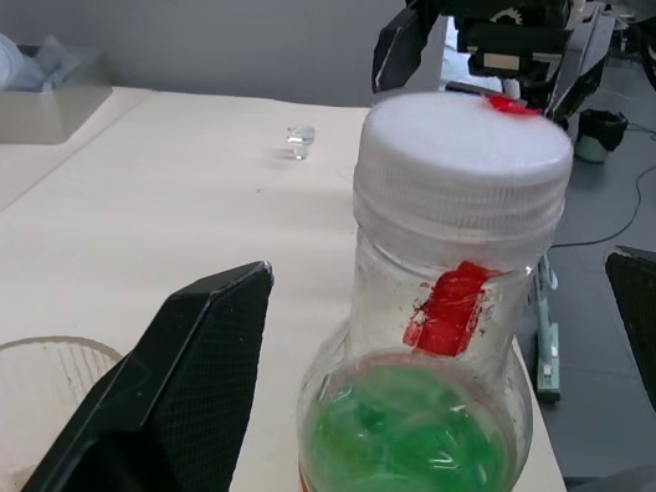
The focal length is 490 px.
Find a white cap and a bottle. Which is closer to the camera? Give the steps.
White cap: at (461, 182), depth ≈ 7.2 cm
Bottle: at (414, 409), depth ≈ 10.8 cm
Depths: 7.2 < 10.8
Answer: white cap
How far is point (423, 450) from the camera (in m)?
0.109
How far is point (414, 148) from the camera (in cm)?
7.4
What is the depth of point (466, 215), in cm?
7.4
